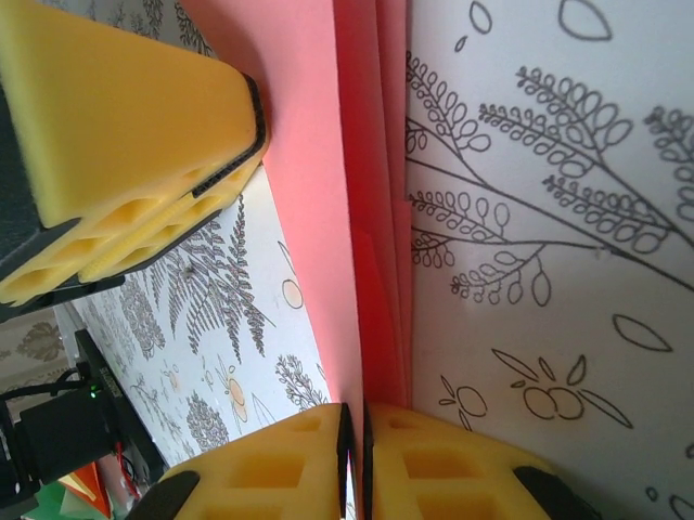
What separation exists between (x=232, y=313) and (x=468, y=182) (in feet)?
0.327

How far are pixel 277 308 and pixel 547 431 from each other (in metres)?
0.073

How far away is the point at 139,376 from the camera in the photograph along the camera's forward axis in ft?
0.930

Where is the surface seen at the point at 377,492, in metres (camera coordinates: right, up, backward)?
(0.004, -0.033, -0.059)

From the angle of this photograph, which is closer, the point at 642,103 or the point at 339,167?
the point at 642,103

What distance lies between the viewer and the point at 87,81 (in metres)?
0.065

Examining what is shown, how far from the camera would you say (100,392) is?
1.167 feet

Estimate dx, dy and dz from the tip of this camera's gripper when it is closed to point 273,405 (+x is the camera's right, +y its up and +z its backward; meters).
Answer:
(-0.025, -0.011, -0.040)

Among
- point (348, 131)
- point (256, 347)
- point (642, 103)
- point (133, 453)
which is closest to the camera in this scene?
point (642, 103)

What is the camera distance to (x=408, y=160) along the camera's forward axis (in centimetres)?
7.0

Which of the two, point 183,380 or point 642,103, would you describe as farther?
point 183,380

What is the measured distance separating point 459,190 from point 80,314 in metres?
0.468

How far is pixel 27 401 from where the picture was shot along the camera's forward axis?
0.360m

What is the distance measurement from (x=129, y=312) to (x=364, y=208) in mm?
232

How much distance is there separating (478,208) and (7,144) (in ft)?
0.233

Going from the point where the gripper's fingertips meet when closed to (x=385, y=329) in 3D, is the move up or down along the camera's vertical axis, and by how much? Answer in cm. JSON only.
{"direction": "up", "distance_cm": 2.3}

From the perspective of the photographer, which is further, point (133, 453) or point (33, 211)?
point (133, 453)

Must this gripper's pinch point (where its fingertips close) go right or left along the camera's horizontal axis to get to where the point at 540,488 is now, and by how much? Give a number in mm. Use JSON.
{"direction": "right", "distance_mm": 25}

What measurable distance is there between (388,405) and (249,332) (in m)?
0.062

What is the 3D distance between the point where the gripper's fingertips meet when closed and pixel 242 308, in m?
0.056

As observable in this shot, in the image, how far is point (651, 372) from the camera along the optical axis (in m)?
0.051

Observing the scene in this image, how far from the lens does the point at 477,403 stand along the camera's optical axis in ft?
0.237

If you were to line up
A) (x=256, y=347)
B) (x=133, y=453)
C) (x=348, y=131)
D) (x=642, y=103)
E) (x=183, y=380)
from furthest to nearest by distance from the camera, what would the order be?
1. (x=133, y=453)
2. (x=183, y=380)
3. (x=256, y=347)
4. (x=348, y=131)
5. (x=642, y=103)

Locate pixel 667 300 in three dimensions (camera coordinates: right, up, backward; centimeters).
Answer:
(3.6, -0.5, -4.8)

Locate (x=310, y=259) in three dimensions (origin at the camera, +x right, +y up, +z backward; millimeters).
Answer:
(-9, 0, -92)

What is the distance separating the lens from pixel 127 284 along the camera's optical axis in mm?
239

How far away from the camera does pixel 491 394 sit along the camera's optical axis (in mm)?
69
